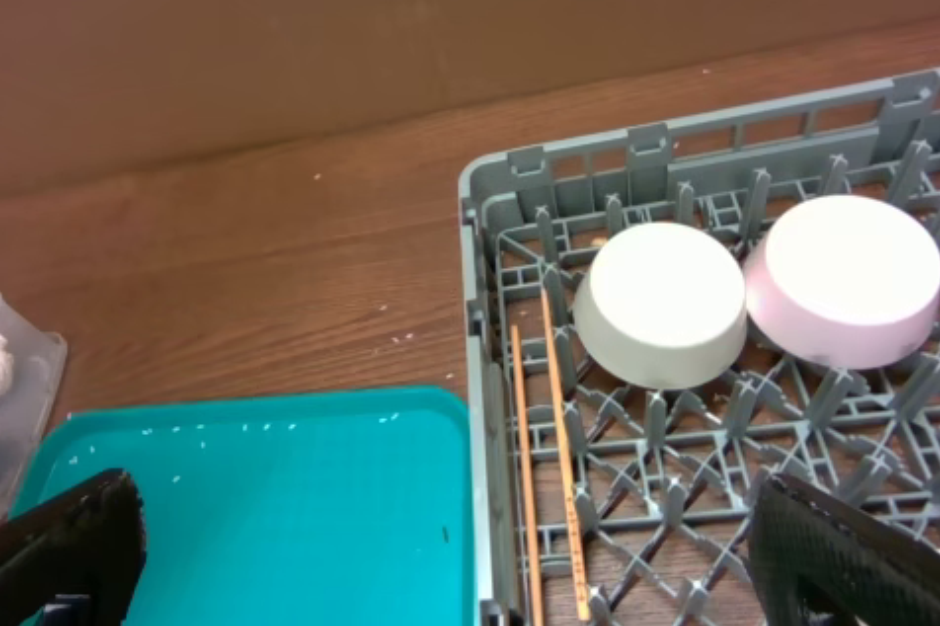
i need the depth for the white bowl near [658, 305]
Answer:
Roughly 41.1 centimetres from the viewpoint.
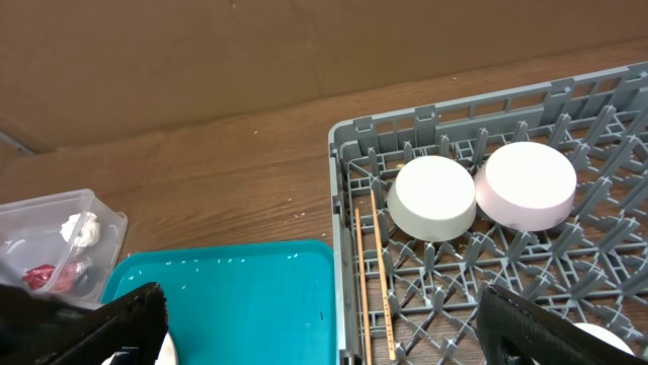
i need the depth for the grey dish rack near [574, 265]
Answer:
Roughly 39.8 centimetres from the viewpoint.
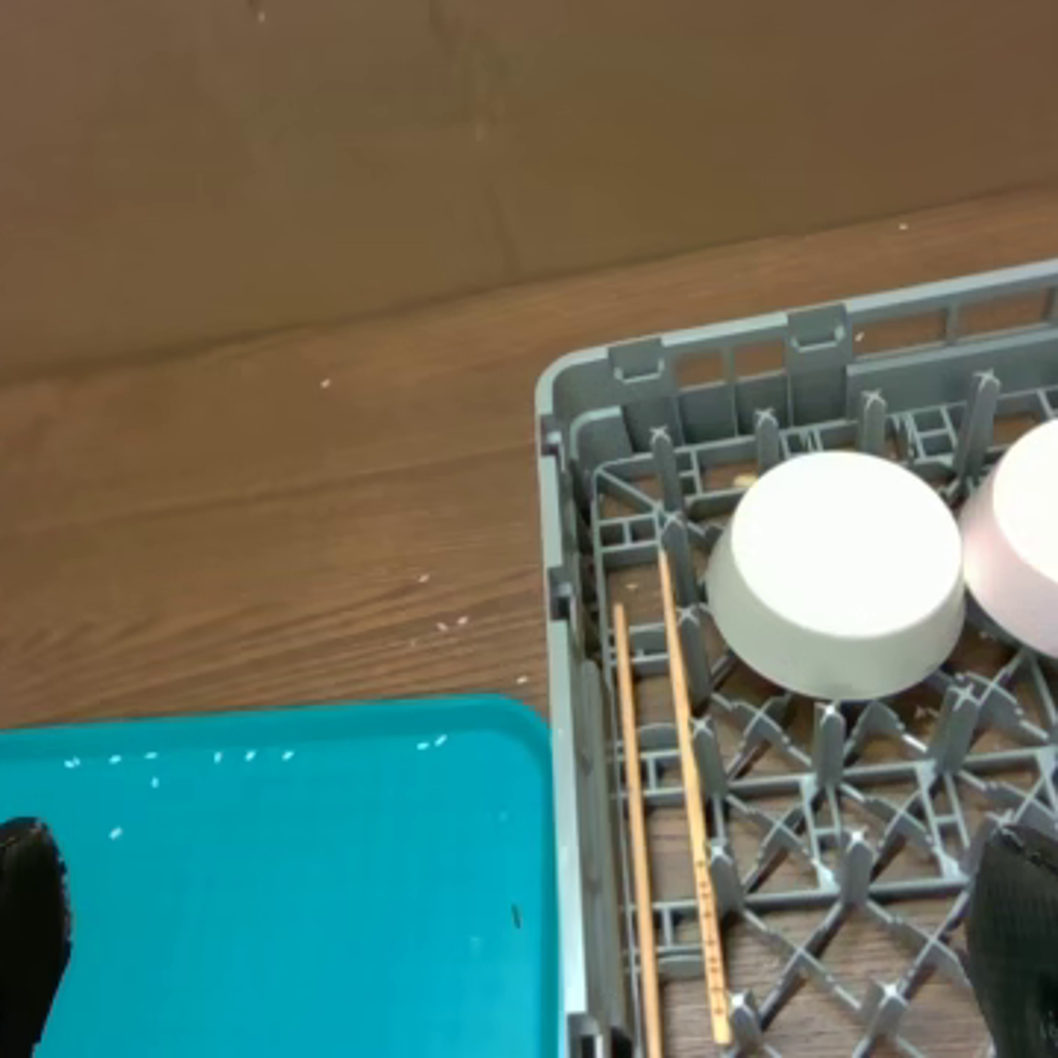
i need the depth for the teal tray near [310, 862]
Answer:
Roughly 49.9 centimetres from the viewpoint.
